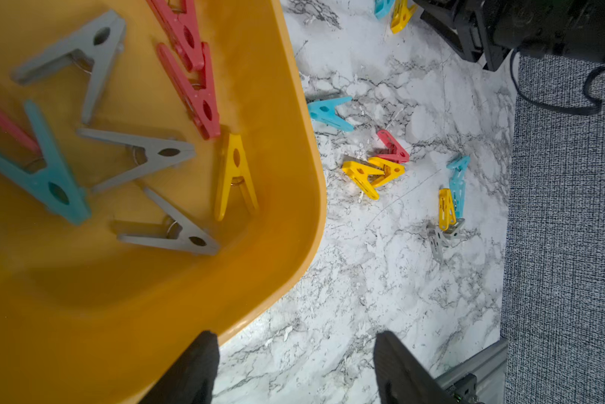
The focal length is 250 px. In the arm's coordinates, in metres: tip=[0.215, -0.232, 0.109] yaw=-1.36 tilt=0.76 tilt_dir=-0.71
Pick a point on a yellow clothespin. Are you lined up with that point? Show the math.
Yellow clothespin: pixel (235, 166)
Going straight down, the gripper lands at: (247, 308)
Gap right in the picture ≈ 0.017 m (as if seen from straight overhead; perspective puts the point's pixel left of the landing spot)
Gap up in the picture ≈ 0.068 m
Picture right, in the arm's axes = (cos(yaw), sin(yaw)) = (cos(-1.36), sin(-1.36)) = (0.209, -0.978)
Picture up, in the arm's axes = (-sin(yaw), cos(yaw)) = (0.978, 0.209)
Move = gap right * picture right + gap up * picture up = 0.017 * (0.209, -0.978) + 0.068 * (0.978, 0.209) = (0.070, -0.002) m
New position = tip + move = (0.215, -0.232) + (0.070, -0.002) = (0.285, -0.234) m
Distance to move = sqrt(0.070^2 + (-0.002)^2) = 0.070 m
Lined up (within 0.02 m)? 0.070 >= 0.02, so no
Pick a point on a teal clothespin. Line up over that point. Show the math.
Teal clothespin: pixel (52, 185)
Going straight down, the gripper lands at: (247, 308)
Gap right in the picture ≈ -0.074 m
Gap up in the picture ≈ 0.057 m
Picture right, in the arm's axes = (cos(yaw), sin(yaw)) = (cos(-1.36), sin(-1.36)) = (0.209, -0.978)
Picture up, in the arm's axes = (-sin(yaw), cos(yaw)) = (0.978, 0.209)
Move = gap right * picture right + gap up * picture up = -0.074 * (0.209, -0.978) + 0.057 * (0.978, 0.209) = (0.040, 0.084) m
New position = tip + move = (0.215, -0.232) + (0.040, 0.084) = (0.255, -0.148) m
Distance to move = sqrt(0.040^2 + 0.084^2) = 0.093 m
Already lined up (within 0.02 m)? 0.093 >= 0.02, so no
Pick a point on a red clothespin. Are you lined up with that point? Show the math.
Red clothespin: pixel (398, 155)
Going straight down, the gripper lands at: (247, 308)
Gap right in the picture ≈ 0.206 m
Gap up in the picture ≈ 0.088 m
Picture right, in the arm's axes = (cos(yaw), sin(yaw)) = (cos(-1.36), sin(-1.36)) = (0.209, -0.978)
Picture up, in the arm's axes = (-sin(yaw), cos(yaw)) = (0.978, 0.209)
Move = gap right * picture right + gap up * picture up = 0.206 * (0.209, -0.978) + 0.088 * (0.978, 0.209) = (0.129, -0.183) m
New position = tip + move = (0.215, -0.232) + (0.129, -0.183) = (0.344, -0.415) m
Distance to move = sqrt(0.129^2 + (-0.183)^2) = 0.224 m
Lined up (within 0.02 m)? 0.224 >= 0.02, so no
